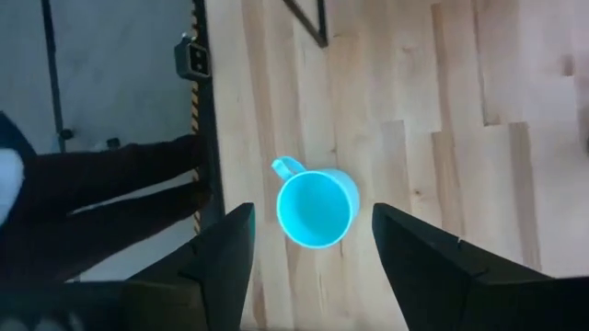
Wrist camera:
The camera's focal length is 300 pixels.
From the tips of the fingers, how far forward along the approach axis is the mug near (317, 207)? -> The forward offset of the mug near (317, 207) from the gripper's fingertips along the approach axis is 27.0 centimetres.
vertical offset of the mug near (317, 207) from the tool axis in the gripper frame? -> For the arm to point straight at the mug near (317, 207), its up/down shift in the tool frame is 14.3 centimetres down.
